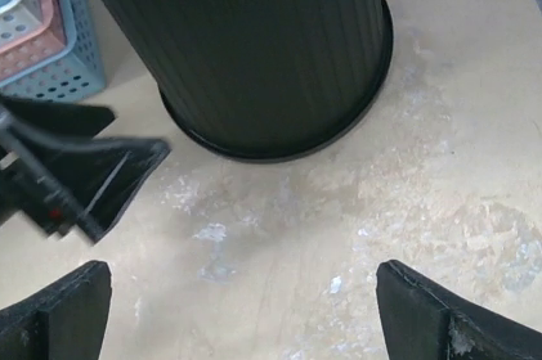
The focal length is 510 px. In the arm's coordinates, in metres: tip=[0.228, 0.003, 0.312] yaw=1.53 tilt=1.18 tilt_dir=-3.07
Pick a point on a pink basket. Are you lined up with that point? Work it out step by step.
Pink basket: pixel (39, 44)
Where the gripper would land if lowered vertically: (337, 329)
Offset right in the image ≈ -0.241 m
Offset up in the image ≈ 0.246 m
Image right, in the arm's axes = (cos(yaw), sin(yaw)) = (cos(1.53), sin(1.53)) = (0.041, 0.999)
Image up, in the arm's axes = (-sin(yaw), cos(yaw)) = (-0.999, 0.041)
Move = offset right × image right + offset up × image up = -0.241 × (0.041, 0.999) + 0.246 × (-0.999, 0.041) = (-0.256, -0.231) m
New position = tip + move = (0.228, 0.003) + (-0.256, -0.231) = (-0.028, -0.228) m
Distance to move = √((-0.256)² + (-0.231)²) = 0.345 m
Lined up (within 0.02 m)? 0.345 ≥ 0.02, so no
